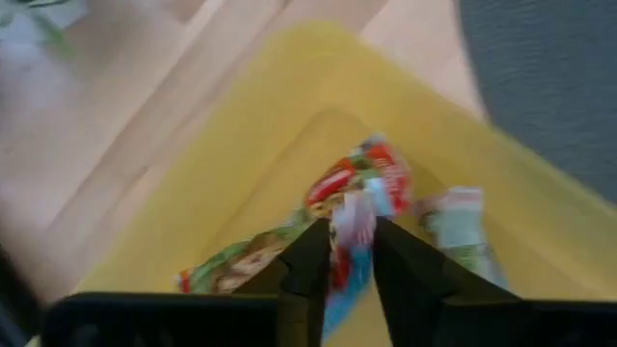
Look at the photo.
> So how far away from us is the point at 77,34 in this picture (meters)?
It's roughly 0.216 m from the lens.
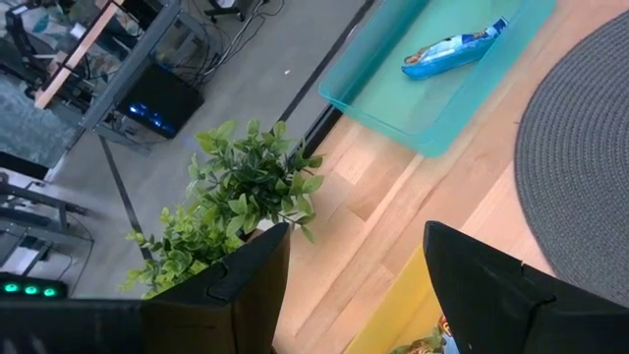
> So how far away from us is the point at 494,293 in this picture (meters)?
It's roughly 0.067 m from the lens.
